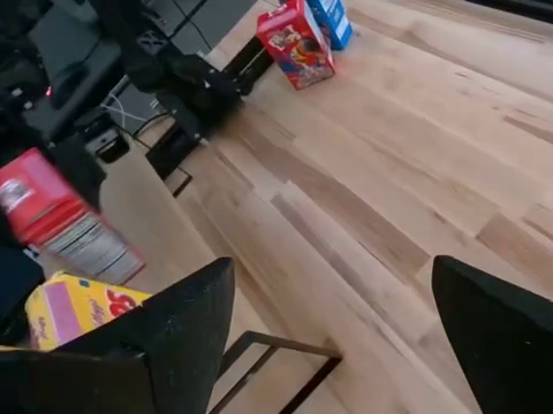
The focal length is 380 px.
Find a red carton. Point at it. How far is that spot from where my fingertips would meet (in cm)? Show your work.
Where the fingertips would meet: pixel (338, 272), depth: about 10.9 cm
Red carton: pixel (290, 36), depth: about 53.4 cm
Forward = object depth - fingertip depth = 53.4 - 10.9 = 42.5 cm
Right of the fingertips: about -2.7 cm
Down from the fingertips: about -26.6 cm
Straight-line distance = sqrt(forward^2 + right^2 + down^2) = sqrt(42.5^2 + (-2.7)^2 + (-26.6)^2) = 50.2 cm
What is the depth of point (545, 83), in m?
0.437
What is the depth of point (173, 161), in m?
0.694
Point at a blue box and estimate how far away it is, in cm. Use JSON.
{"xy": [339, 30], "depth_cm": 59.2}
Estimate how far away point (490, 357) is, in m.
0.078
